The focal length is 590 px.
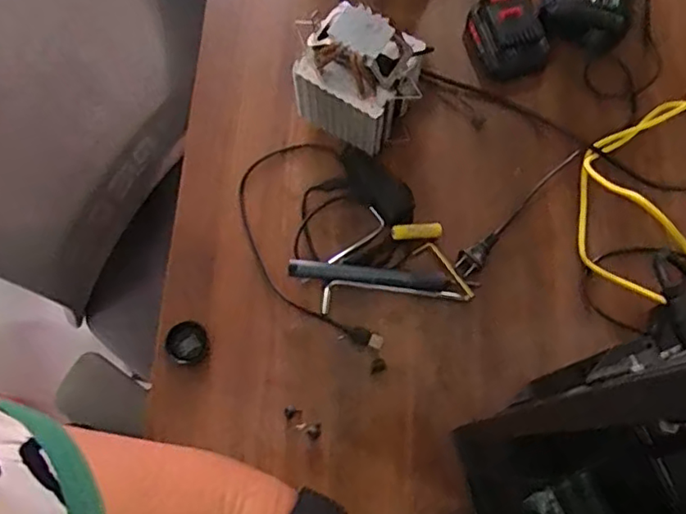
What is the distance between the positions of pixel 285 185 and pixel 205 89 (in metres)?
0.15

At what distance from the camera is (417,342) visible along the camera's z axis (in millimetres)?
568

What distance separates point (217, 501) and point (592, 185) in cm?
50.7

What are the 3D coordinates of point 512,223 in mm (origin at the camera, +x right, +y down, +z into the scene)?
(175, -34, 604)

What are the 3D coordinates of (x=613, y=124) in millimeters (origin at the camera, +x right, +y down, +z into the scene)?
(298, -146, 640)

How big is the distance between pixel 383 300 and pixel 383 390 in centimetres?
8.5

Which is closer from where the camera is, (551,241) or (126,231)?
(551,241)

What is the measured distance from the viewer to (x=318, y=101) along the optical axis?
57.1 cm

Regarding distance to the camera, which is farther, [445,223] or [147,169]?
[147,169]

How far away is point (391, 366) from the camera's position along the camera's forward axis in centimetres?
55.9

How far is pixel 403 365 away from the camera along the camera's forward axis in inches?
22.07

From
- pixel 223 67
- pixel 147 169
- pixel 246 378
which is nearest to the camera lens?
pixel 246 378

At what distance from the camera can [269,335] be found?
56.7 cm

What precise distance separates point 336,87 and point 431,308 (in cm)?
23.0

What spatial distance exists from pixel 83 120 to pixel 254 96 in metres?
0.24

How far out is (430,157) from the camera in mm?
641

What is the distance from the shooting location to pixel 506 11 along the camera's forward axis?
0.63 metres

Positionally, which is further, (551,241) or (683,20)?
(683,20)

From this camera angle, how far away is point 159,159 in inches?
33.47

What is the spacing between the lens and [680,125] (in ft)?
2.06

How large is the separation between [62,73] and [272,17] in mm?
251

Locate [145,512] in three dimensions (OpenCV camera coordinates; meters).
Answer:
(-0.071, 0.092, 0.215)

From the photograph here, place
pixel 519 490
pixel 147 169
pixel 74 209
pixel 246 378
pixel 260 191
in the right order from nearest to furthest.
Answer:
pixel 519 490, pixel 246 378, pixel 260 191, pixel 74 209, pixel 147 169
